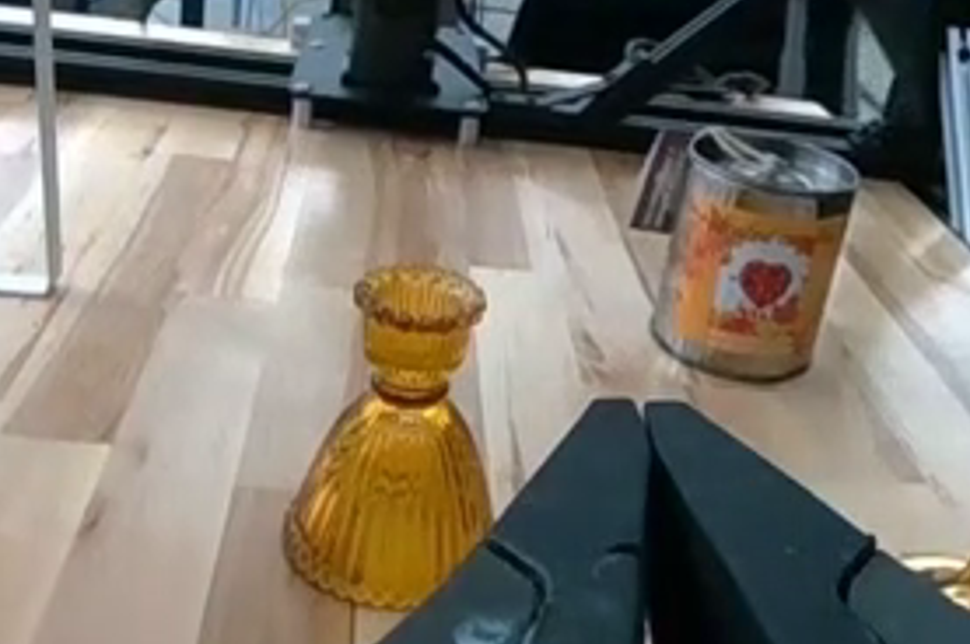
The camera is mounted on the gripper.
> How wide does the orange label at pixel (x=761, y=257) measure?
I'd put it at 6.6 centimetres.
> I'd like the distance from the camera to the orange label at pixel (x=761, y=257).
It's roughly 48.7 centimetres from the lens.
